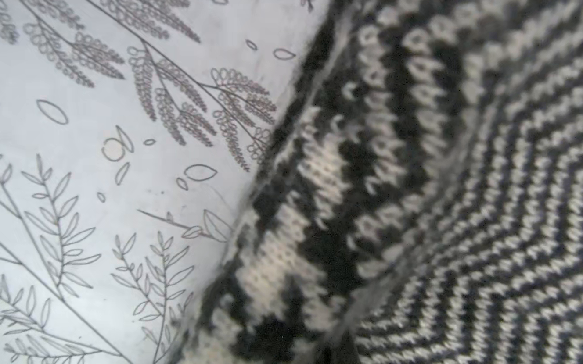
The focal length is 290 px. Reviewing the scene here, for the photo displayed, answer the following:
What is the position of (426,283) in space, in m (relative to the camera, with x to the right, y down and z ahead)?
(0.042, 0.029, 0.088)

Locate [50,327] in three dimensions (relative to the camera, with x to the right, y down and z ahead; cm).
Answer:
(-7.4, 4.2, 10.4)

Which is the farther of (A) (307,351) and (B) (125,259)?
(B) (125,259)

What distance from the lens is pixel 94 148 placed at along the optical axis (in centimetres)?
8.8

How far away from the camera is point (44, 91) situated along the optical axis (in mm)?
84

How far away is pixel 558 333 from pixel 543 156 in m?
0.054

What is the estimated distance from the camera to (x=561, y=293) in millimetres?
79

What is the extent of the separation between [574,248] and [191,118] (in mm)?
112

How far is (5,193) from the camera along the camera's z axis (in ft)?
0.301

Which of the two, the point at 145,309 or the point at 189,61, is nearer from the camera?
the point at 189,61

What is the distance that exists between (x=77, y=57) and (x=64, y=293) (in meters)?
0.066

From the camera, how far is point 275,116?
0.284ft

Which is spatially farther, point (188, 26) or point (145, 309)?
point (145, 309)

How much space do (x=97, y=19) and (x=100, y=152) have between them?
3.2cm

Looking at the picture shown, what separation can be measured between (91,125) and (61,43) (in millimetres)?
20

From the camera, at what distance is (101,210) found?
3.68 inches

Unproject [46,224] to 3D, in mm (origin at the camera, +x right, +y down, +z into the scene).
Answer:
(-69, 11, 94)

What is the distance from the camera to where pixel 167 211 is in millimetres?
94

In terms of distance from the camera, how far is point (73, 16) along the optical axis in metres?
0.079

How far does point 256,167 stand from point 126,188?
37 mm

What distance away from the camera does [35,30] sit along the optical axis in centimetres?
8.0
